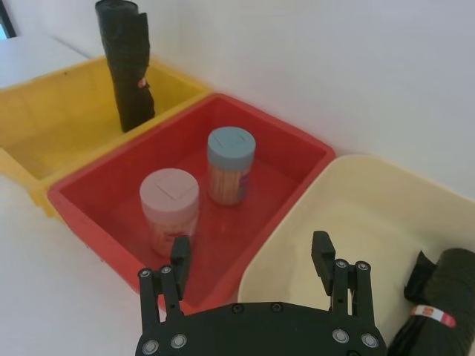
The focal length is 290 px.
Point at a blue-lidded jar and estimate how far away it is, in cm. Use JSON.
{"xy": [231, 144], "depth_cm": 29.8}
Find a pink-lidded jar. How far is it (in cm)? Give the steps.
Location: (171, 189)
Opposite edges: (145, 217), (198, 205)
Size in the image = sqrt((198 - 145)**2 + (217 - 205)**2) = 54 px
Real size ~ 4.6 cm
Depth = focal length * real size / size in the image = 290 * 4.6 / 54 = 24.7 cm
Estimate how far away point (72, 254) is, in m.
0.286
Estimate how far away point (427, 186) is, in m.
0.306
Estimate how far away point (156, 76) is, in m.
0.426
